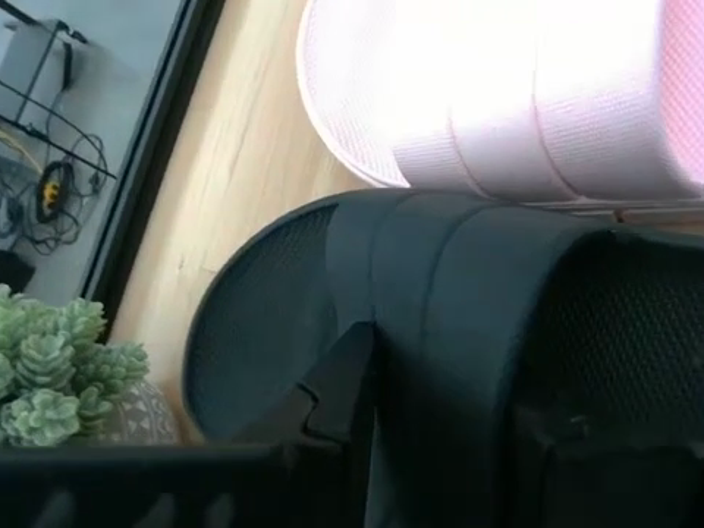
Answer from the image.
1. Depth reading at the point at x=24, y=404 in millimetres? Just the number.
157
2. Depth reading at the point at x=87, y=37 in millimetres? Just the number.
2391
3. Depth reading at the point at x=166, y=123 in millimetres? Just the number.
331
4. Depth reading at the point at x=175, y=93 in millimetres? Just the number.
334
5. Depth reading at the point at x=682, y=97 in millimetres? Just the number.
133
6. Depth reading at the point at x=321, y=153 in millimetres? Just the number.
258
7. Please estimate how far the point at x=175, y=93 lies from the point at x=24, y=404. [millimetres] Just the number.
241
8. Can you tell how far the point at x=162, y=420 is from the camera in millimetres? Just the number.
232
